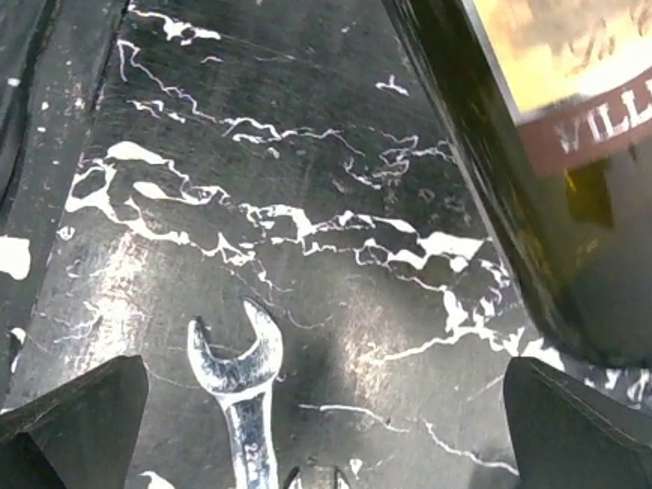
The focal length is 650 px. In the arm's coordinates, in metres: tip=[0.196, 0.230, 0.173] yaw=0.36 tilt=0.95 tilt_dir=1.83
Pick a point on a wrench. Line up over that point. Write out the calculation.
Wrench: pixel (235, 378)
Spot straight below the gripper: (278, 349)
Gap right in the picture: about -0.020 m
Gap up in the picture: about -0.013 m
Picture right, in the arm's axes = (cos(yaw), sin(yaw)) = (cos(0.36), sin(0.36)) = (0.936, 0.352)
Picture up, in the arm's axes = (-sin(yaw), cos(yaw)) = (-0.352, 0.936)
Move = gap right * picture right + gap up * picture up = -0.020 * (0.936, 0.352) + (-0.013) * (-0.352, 0.936) = (-0.014, -0.019) m
Target = tip + move = (0.196, 0.230) + (-0.014, -0.019) = (0.182, 0.211) m
Length of the move = sqrt((-0.014)^2 + (-0.019)^2) = 0.024 m
Lined up to begin with (within 0.02 m)? 0.024 >= 0.02, so no
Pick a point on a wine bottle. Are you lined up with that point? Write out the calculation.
Wine bottle: pixel (544, 6)
Spot straight below the gripper: (278, 349)
Gap right in the picture: about 0.047 m
Gap up in the picture: about 0.079 m
Picture right, in the arm's axes = (cos(yaw), sin(yaw)) = (cos(0.36), sin(0.36)) = (0.936, 0.352)
Picture up, in the arm's axes = (-sin(yaw), cos(yaw)) = (-0.352, 0.936)
Move = gap right * picture right + gap up * picture up = 0.047 * (0.936, 0.352) + 0.079 * (-0.352, 0.936) = (0.016, 0.090) m
Target = tip + move = (0.196, 0.230) + (0.016, 0.090) = (0.212, 0.320) m
Length of the move = sqrt(0.016^2 + 0.090^2) = 0.091 m
Lined up (within 0.02 m)? 0.091 >= 0.02, so no
